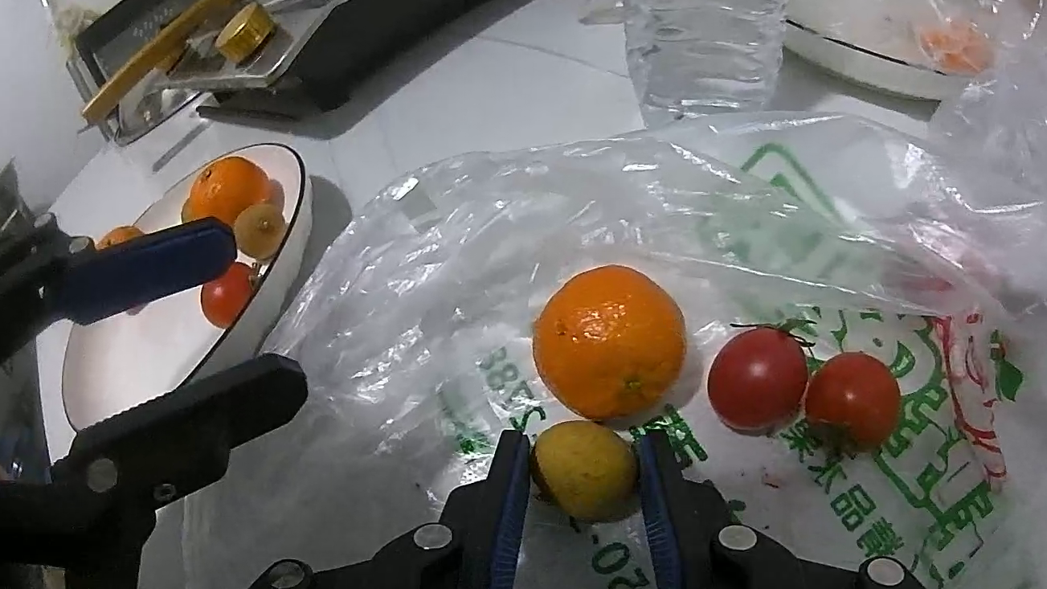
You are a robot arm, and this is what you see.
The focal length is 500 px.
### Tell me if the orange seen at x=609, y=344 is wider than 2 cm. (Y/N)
Y

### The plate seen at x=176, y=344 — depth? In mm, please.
Looks like 175 mm.

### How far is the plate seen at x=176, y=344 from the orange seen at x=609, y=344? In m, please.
It comes to 0.21 m.

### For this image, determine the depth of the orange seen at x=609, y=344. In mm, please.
117 mm, roughly.

